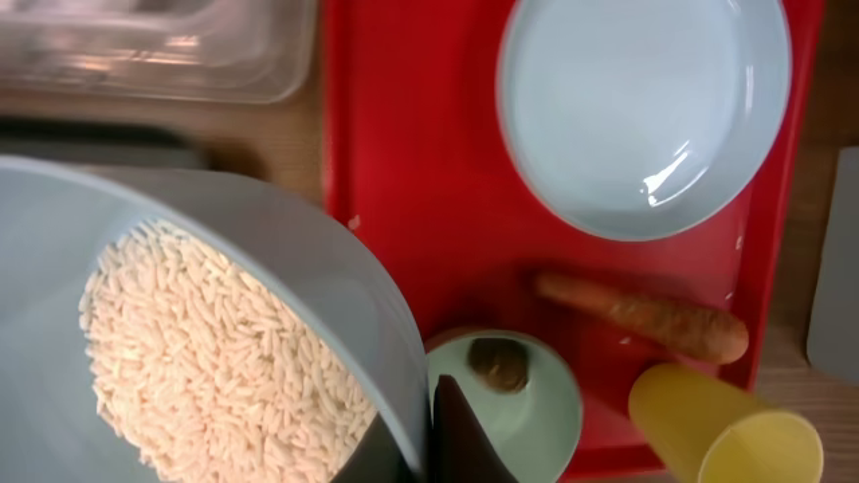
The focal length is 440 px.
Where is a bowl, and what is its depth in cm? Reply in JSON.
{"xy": [642, 87], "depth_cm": 27.4}
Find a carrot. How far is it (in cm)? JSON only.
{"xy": [699, 330], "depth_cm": 27.4}
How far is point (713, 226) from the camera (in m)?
0.30
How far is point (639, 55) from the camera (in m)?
0.27
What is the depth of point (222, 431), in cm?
10.6
